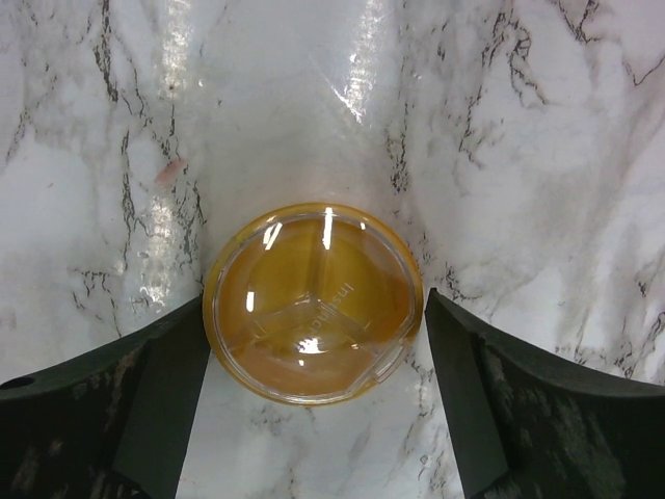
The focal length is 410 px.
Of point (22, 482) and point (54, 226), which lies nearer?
point (22, 482)

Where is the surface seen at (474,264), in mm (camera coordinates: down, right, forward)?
(5, 55, 161)

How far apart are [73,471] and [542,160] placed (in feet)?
0.543

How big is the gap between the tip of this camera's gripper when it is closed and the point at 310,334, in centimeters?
1.1

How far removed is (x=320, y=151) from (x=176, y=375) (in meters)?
0.086

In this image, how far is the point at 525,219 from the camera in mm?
158

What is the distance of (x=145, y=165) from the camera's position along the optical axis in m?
0.138

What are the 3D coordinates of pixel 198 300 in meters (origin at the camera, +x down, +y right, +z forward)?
(0.017, -0.047, 0.142)

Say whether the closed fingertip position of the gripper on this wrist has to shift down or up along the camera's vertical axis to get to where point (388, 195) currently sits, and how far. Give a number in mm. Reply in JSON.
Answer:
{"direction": "up", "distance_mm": 40}

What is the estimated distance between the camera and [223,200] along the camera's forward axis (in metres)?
0.144

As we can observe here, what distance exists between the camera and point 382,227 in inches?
5.74

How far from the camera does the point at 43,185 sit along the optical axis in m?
0.136

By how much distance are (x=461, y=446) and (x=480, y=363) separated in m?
0.031

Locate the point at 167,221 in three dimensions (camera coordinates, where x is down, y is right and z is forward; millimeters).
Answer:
(-11, -59, 144)

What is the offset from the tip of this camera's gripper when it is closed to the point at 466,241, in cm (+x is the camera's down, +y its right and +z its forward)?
(-2.3, 5.7, 0.9)

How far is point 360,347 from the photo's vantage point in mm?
146

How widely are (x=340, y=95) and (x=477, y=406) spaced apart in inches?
4.13

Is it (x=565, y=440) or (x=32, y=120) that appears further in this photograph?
(x=32, y=120)

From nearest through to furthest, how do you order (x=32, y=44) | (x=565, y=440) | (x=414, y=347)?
(x=565, y=440) < (x=32, y=44) < (x=414, y=347)

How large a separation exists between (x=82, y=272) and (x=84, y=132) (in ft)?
0.161

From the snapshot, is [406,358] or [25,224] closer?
[25,224]

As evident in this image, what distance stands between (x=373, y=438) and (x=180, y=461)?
0.292 feet

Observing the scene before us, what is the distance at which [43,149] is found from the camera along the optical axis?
0.133 meters

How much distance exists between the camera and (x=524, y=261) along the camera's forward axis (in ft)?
0.535

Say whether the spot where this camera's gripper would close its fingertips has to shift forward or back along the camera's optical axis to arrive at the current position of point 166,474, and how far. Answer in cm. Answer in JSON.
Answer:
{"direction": "back", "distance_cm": 4.1}

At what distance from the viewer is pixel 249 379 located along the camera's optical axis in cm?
14.6

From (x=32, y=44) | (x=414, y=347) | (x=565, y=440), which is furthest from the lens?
(x=414, y=347)
